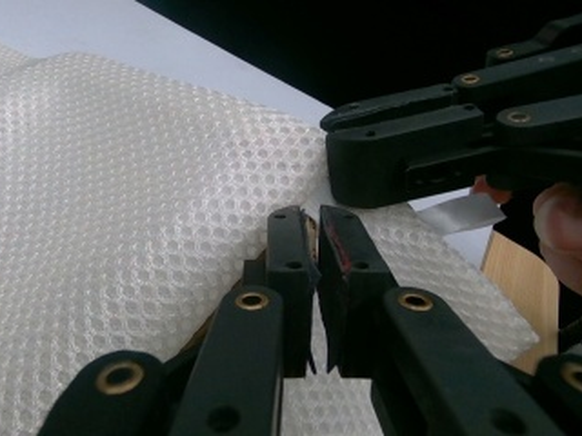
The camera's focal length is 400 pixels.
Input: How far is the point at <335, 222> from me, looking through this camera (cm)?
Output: around 9.9 centimetres
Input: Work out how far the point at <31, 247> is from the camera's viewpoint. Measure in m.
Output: around 0.172 metres
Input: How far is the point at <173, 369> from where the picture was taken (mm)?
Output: around 65 millimetres
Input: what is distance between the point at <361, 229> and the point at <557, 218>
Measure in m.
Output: around 0.069 metres
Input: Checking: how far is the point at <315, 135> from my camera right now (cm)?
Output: around 14.2 centimetres
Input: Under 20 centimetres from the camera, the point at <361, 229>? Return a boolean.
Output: true
